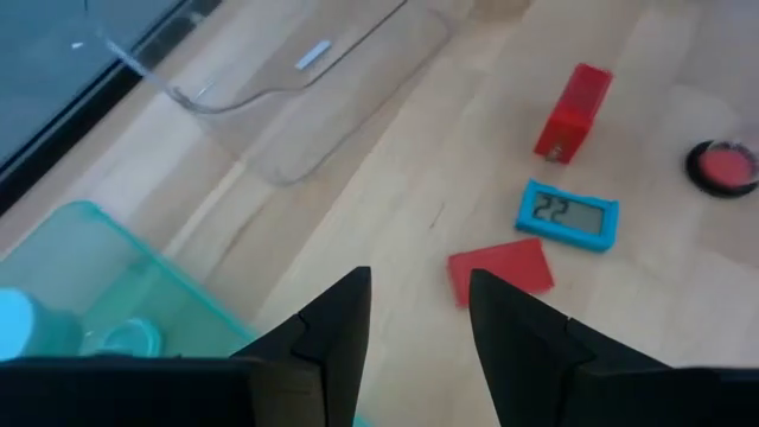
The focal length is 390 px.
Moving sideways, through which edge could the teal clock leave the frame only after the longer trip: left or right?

left

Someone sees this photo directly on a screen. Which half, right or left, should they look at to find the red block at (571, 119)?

right

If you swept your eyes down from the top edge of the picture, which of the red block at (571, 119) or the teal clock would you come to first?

the red block

